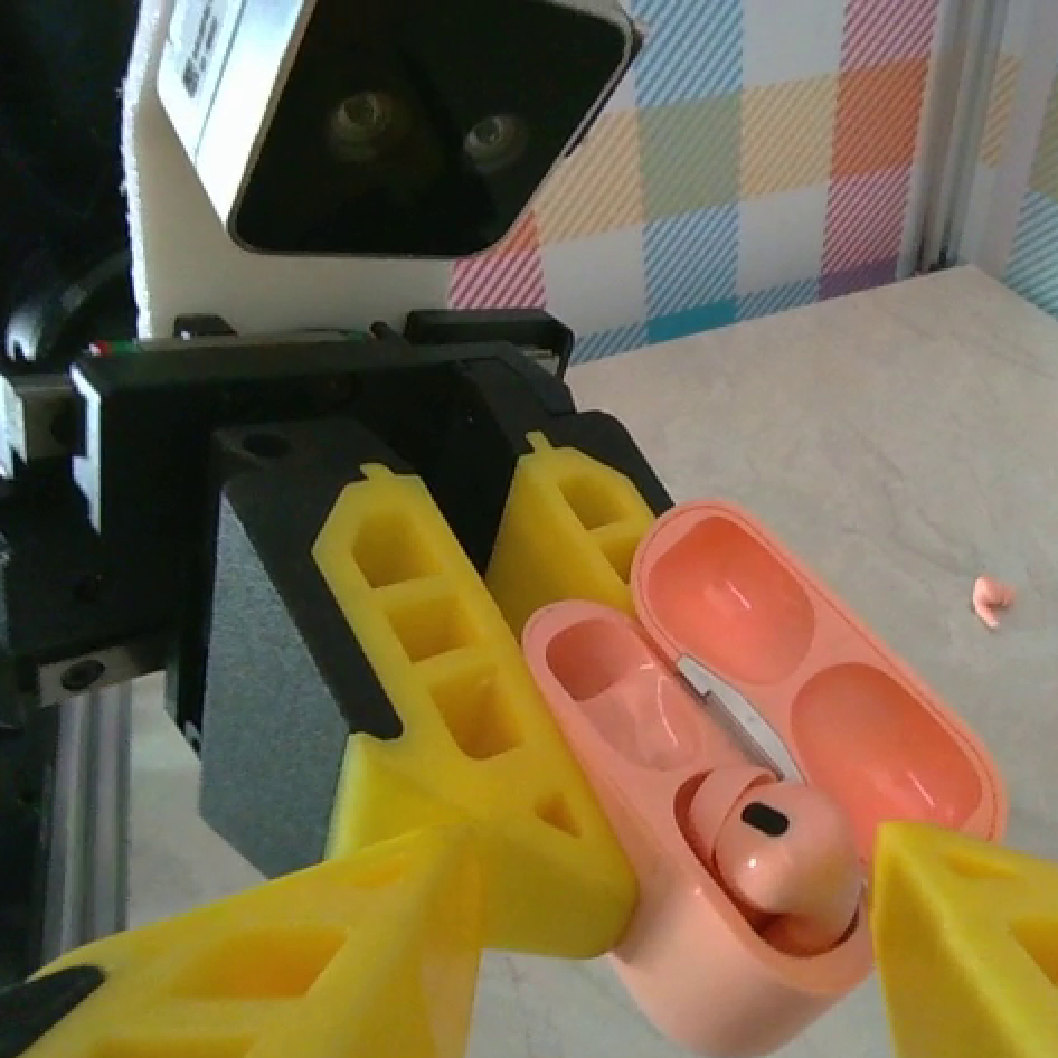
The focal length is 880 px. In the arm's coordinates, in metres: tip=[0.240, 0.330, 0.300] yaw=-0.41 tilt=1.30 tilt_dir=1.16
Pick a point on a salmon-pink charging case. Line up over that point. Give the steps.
Salmon-pink charging case: pixel (723, 598)
Spot straight below the gripper: (675, 900)
Offset right in the picture ~ 0.008 m
Offset up in the picture ~ 0.040 m
Picture right, in the arm's axes = (cos(yaw), sin(yaw)) = (cos(-0.41), sin(-0.41)) = (0.917, -0.399)
Picture up, in the arm's axes = (-sin(yaw), cos(yaw)) = (0.399, 0.917)
Move = offset right * picture right + offset up * picture up = 0.008 * (0.917, -0.399) + 0.040 * (0.399, 0.917) = (0.023, 0.033) m
New position = tip + move = (0.240, 0.330) + (0.023, 0.033) = (0.263, 0.363) m
Length of the move = sqrt(0.023**2 + 0.033**2) = 0.040 m
Lined up before the move (within 0.02 m)? 0.040 >= 0.02, so no
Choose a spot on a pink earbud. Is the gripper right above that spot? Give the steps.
Pink earbud: pixel (777, 844)
Spot straight below the gripper: (675, 900)
Offset right in the picture ~ 0.011 m
Offset up in the picture ~ 0.003 m
Picture right, in the arm's axes = (cos(yaw), sin(yaw)) = (cos(-0.41), sin(-0.41)) = (0.917, -0.399)
Picture up, in the arm's axes = (-sin(yaw), cos(yaw)) = (0.399, 0.917)
Move = offset right * picture right + offset up * picture up = 0.011 * (0.917, -0.399) + 0.003 * (0.399, 0.917) = (0.011, -0.002) m
New position = tip + move = (0.240, 0.330) + (0.011, -0.002) = (0.251, 0.328) m
Length of the move = sqrt(0.011**2 + (-0.002)**2) = 0.011 m
Lined up (within 0.02 m)? 0.011 < 0.02, so yes
